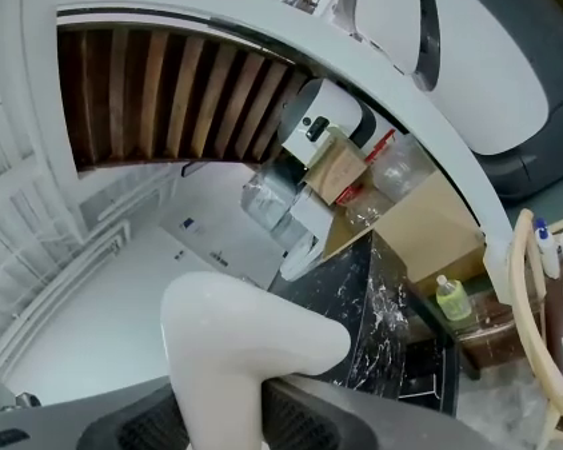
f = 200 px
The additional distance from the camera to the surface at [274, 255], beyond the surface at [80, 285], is 1.8 meters.
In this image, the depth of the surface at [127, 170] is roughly 1.9 meters.
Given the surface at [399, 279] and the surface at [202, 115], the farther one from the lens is the surface at [202, 115].
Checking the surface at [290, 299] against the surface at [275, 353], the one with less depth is the surface at [275, 353].
